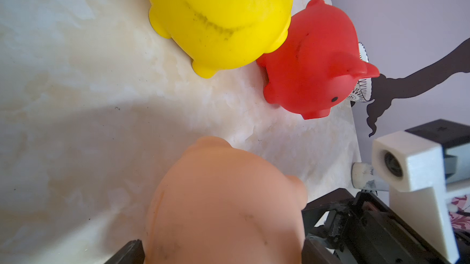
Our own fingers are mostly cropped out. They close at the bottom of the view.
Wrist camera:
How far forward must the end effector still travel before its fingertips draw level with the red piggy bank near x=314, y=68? Roughly 143mm.
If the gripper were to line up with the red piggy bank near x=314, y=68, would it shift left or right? Should be right.
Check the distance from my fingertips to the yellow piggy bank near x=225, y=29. Close to 128mm.
